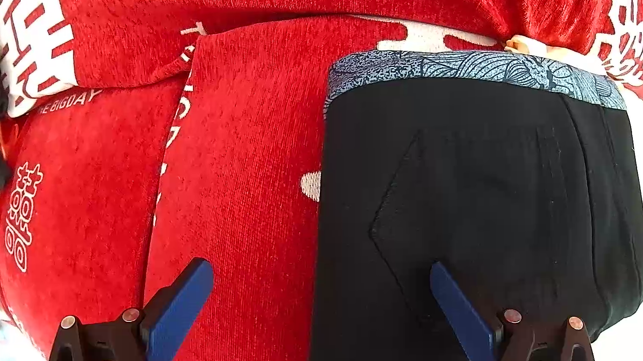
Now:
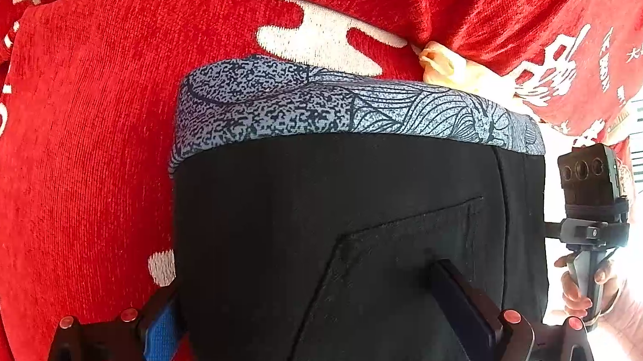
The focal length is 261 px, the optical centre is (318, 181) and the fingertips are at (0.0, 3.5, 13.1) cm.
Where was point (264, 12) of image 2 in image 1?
[379, 31]
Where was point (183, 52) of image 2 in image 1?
[329, 61]
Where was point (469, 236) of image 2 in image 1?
[546, 155]
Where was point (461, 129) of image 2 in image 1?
[514, 74]
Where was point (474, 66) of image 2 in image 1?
[556, 50]
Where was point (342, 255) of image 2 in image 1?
[418, 142]
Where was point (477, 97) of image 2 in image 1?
[537, 55]
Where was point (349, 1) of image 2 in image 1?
[435, 14]
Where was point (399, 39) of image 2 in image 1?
[487, 38]
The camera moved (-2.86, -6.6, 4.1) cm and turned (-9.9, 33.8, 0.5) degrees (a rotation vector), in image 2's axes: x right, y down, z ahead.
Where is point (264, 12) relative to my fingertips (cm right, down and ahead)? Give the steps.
Same point in image 1: (379, 31)
Lens distortion: large, but it mostly cancels out here
Without the rotation = (379, 31) rotated by (9.9, -33.8, -0.5) degrees = (215, -46)
Parallax in y = -46 - 12 = -58 px
Pixels from centre = -46 - 181 = -227 px
Depth = (focal length * move down - pixels from centre * move ahead) / parallax = (261 * (-6.6) - (-227) * 4.1) / (-58) = (-1722.6 - (-930.7)) / (-58) = -791.9 / (-58) = 13.7 cm
Right of the camera ~ -3.4 cm
Down from the camera ~ -10.8 cm
From the fingertips = (right, down, depth) - fingertips = (-3.4, -10.8, 13.7) - (0.0, 3.5, 13.1) = (-3.4, -14.3, 0.6) cm
Between the fingers? no
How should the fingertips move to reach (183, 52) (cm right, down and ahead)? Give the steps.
Same point in image 1: (329, 61)
Lens distortion: too large to triangulate
Depth ~ 11.5 cm
Right of the camera ~ -7.3 cm
Down from the camera ~ -7.0 cm
From the fingertips = (right, down, depth) - fingertips = (-7.3, -7.0, 11.5) - (0.0, 3.5, 13.1) = (-7.3, -10.5, -1.6) cm
Between the fingers? no
